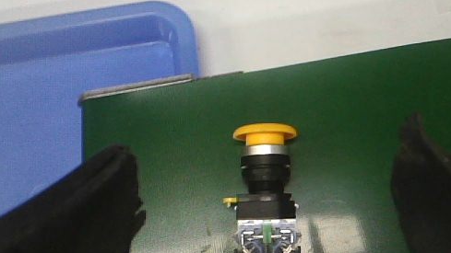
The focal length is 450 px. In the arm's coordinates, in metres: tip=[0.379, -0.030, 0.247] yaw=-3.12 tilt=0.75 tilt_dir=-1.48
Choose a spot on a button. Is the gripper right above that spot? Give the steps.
Button: pixel (264, 192)
Spot straight below the gripper: (269, 230)
Error right in the image: about -0.004 m
Error up in the image: about 0.019 m
Image right, in the arm's axes = (cos(yaw), sin(yaw)) = (cos(-3.12), sin(-3.12)) = (-1.000, -0.022)
Image up, in the arm's axes = (-sin(yaw), cos(yaw)) = (0.022, -1.000)
Move = error right * image right + error up * image up = -0.004 * (-1.000, -0.022) + 0.019 * (0.022, -1.000) = (0.004, -0.019) m
New position = tip + move = (0.379, -0.030) + (0.004, -0.019) = (0.383, -0.049) m
Distance to move = sqrt(0.004^2 + (-0.019)^2) = 0.019 m
Lined up (within 0.02 m)? 0.019 < 0.02, so yes
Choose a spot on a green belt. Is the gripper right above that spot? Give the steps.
Green belt: pixel (430, 106)
Spot straight below the gripper: (269, 230)
Error right in the image: about 0.099 m
Error up in the image: about 0.077 m
Image right, in the arm's axes = (cos(yaw), sin(yaw)) = (cos(-3.12), sin(-3.12)) = (-1.000, -0.022)
Image up, in the arm's axes = (-sin(yaw), cos(yaw)) = (0.022, -1.000)
Move = error right * image right + error up * image up = 0.099 * (-1.000, -0.022) + 0.077 * (0.022, -1.000) = (-0.097, -0.079) m
New position = tip + move = (0.379, -0.030) + (-0.097, -0.079) = (0.282, -0.109) m
Distance to move = sqrt((-0.097)^2 + (-0.079)^2) = 0.125 m
Lined up (within 0.02 m)? 0.125 >= 0.02, so no
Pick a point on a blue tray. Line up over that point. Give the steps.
Blue tray: pixel (71, 116)
Spot straight below the gripper: (269, 230)
Error right in the image: about -0.158 m
Error up in the image: about 0.085 m
Image right, in the arm's axes = (cos(yaw), sin(yaw)) = (cos(-3.12), sin(-3.12)) = (-1.000, -0.022)
Image up, in the arm's axes = (-sin(yaw), cos(yaw)) = (0.022, -1.000)
Move = error right * image right + error up * image up = -0.158 * (-1.000, -0.022) + 0.085 * (0.022, -1.000) = (0.160, -0.082) m
New position = tip + move = (0.379, -0.030) + (0.160, -0.082) = (0.539, -0.112) m
Distance to move = sqrt(0.160^2 + (-0.082)^2) = 0.180 m
Already lined up (within 0.02 m)? 0.180 >= 0.02, so no
